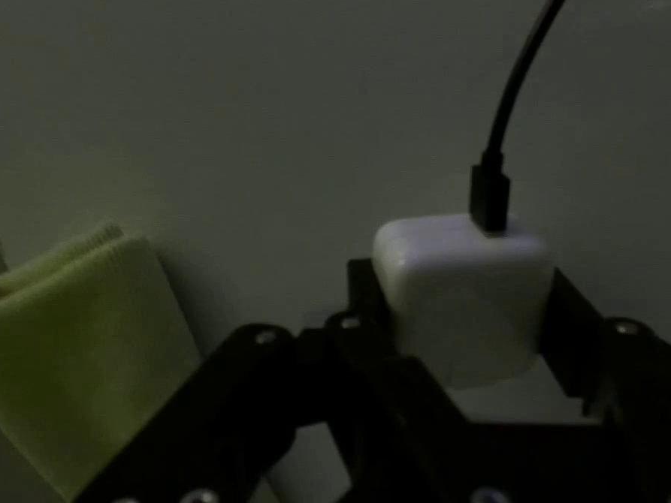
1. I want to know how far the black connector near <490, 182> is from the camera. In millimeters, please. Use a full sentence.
The estimated depth of the black connector near <490, 182> from the camera is 141 mm.
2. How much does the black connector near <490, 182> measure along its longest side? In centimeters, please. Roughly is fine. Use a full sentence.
The object referred to as the black connector near <490, 182> is roughly 2 cm long.
